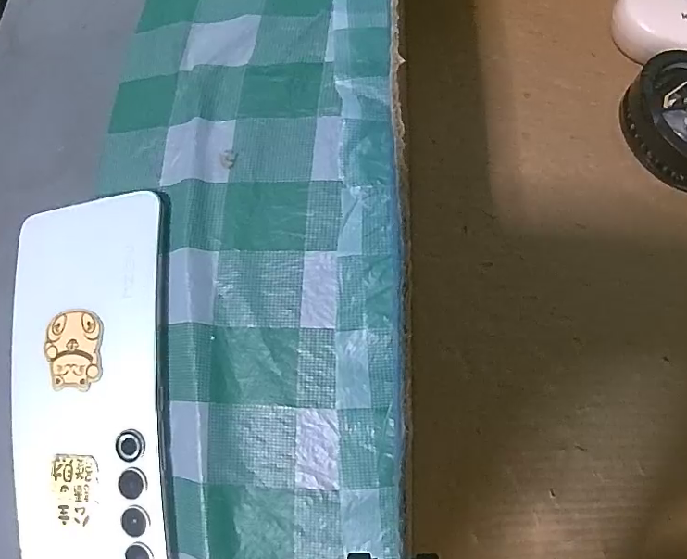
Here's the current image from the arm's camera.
Q: quick check: the point at x=248, y=21 or the point at x=137, y=493 closer to cam?
A: point at x=137, y=493
Q: What depth would a depth sensor at the camera report for the point at x=333, y=326 (centimetres)? Just the number.
A: 20.7
Q: Which is farther away in this picture, the point at x=64, y=166 or the point at x=668, y=476?
A: point at x=64, y=166
Q: How far does the point at x=333, y=326 sit from the point at x=668, y=476 (centimetres)? Just the number.
A: 14.0
Q: distance from the point at x=332, y=209 to the point at x=296, y=174 (centimetres)? Just the number.
A: 2.1
Q: The point at x=137, y=493 to the point at x=248, y=21, how far (centimetres)? Just the number.
A: 21.1
Q: please estimate depth for the point at x=332, y=209
Answer in centimetres. Just the number.
A: 21.9
Q: depth of the point at x=296, y=174
Answer in centimetres. Just the number.
A: 22.4
